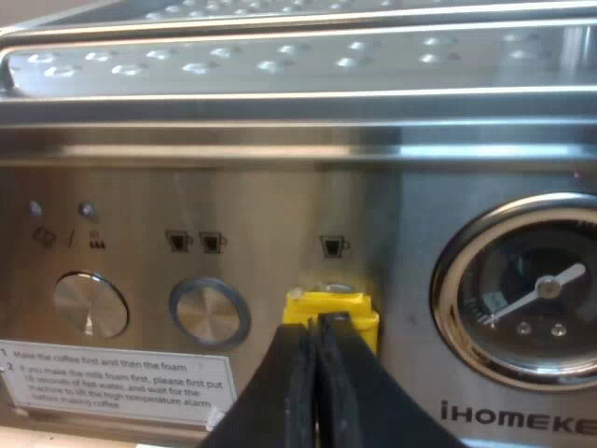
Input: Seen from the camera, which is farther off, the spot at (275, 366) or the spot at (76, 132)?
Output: the spot at (76, 132)
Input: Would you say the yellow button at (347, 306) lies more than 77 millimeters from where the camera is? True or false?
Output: true
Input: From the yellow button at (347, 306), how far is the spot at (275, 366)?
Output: roughly 29 millimeters
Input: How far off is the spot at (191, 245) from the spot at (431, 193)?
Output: roughly 53 millimeters
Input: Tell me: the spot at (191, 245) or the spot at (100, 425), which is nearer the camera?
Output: the spot at (191, 245)
